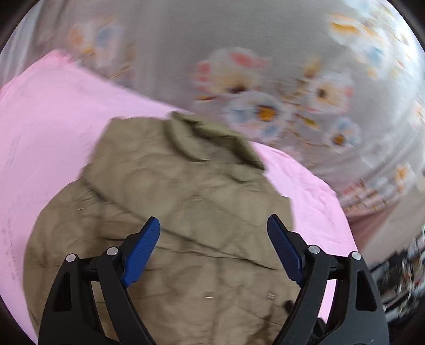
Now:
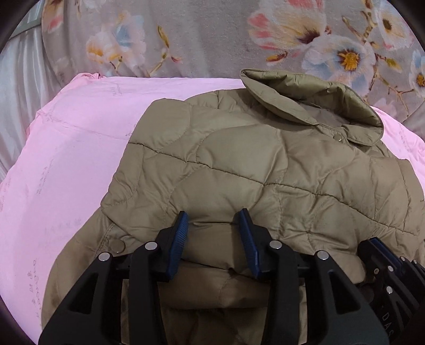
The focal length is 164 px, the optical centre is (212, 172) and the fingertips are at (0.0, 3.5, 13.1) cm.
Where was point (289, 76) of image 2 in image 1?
[201, 123]
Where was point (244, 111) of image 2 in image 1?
[163, 139]
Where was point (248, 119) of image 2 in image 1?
[165, 147]
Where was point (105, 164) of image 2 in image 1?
[67, 156]
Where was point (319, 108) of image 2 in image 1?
[220, 147]
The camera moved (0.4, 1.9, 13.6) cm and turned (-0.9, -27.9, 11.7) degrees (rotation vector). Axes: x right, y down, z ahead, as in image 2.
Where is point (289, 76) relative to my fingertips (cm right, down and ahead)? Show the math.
Match in image 1: (201, 123)
Lens distortion: too large to triangulate
Depth by eye ≈ 20.8 cm
Right of the camera ≈ 12.3 cm
Down from the camera ≈ -15.4 cm
Offset = (right, down, depth) - fingertips = (12.3, -15.4, 20.8) - (0.0, 3.5, 13.1) = (12.3, -18.9, 7.7) cm
Is that point where the fingertips would close? no
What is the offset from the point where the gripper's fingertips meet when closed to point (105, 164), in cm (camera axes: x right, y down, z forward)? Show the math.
Match in image 1: (67, 156)
Lens distortion: too large to triangulate
Depth by eye ≈ 20.5 cm
Right of the camera ≈ -15.7 cm
Down from the camera ≈ -1.3 cm
Offset = (right, down, depth) - fingertips = (-15.7, -1.3, 20.5) - (0.0, 3.5, 13.1) = (-15.7, -4.8, 7.4) cm
Is that point where the fingertips would close? no
